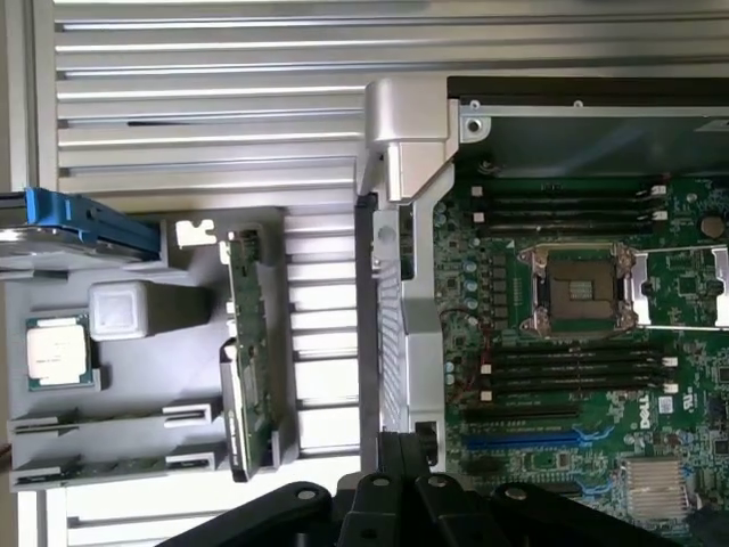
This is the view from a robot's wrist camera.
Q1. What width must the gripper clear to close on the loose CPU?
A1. 47 mm.

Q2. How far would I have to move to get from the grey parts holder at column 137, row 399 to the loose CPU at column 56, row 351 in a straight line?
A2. 69 mm.

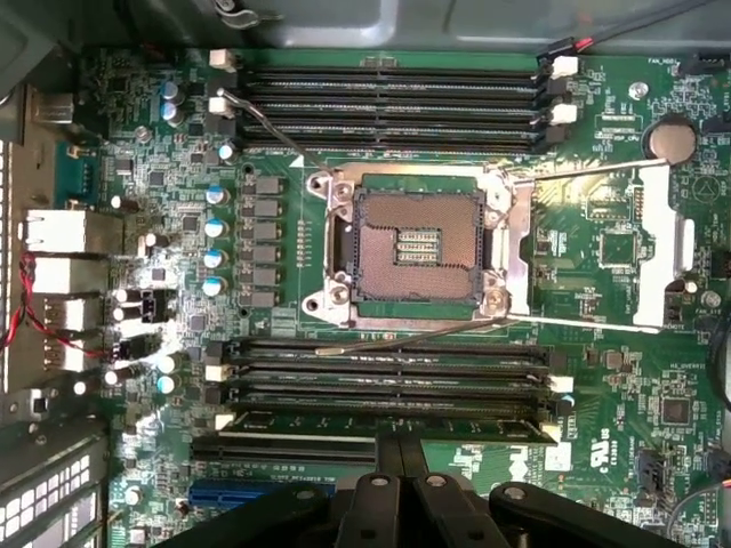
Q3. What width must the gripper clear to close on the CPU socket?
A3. 58 mm.

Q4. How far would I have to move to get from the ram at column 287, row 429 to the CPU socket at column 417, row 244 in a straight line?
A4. 98 mm.

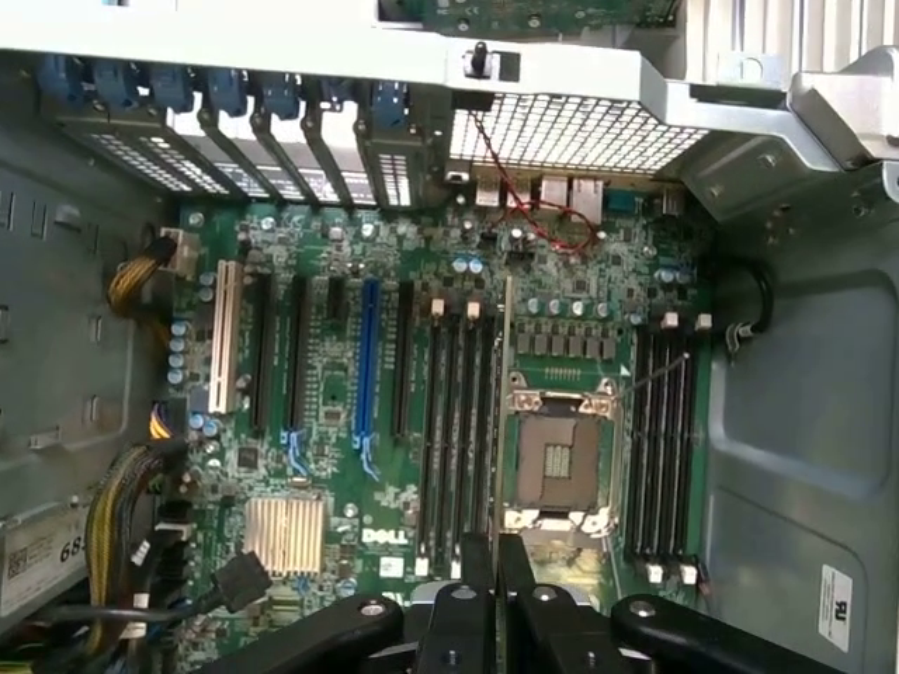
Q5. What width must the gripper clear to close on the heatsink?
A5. 45 mm.

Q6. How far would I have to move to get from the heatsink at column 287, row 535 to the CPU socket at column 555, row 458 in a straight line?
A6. 163 mm.

